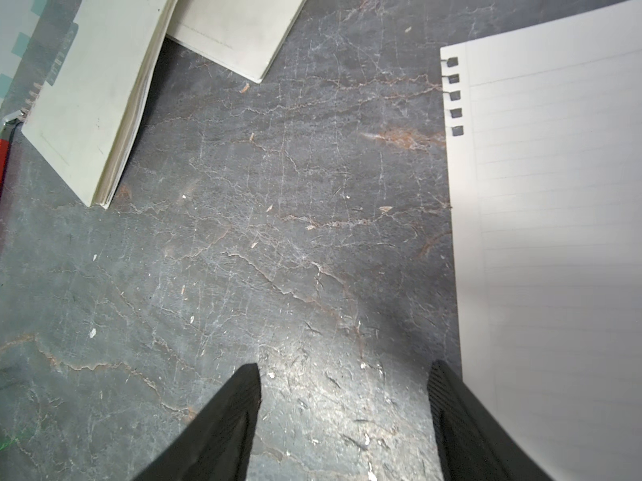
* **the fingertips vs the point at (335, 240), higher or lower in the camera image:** lower
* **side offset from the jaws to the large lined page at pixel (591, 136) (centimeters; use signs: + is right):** 11.4
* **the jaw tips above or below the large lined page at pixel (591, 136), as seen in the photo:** below
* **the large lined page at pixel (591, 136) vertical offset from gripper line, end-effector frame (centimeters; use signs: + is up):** 7.0
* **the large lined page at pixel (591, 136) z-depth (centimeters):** 12.4
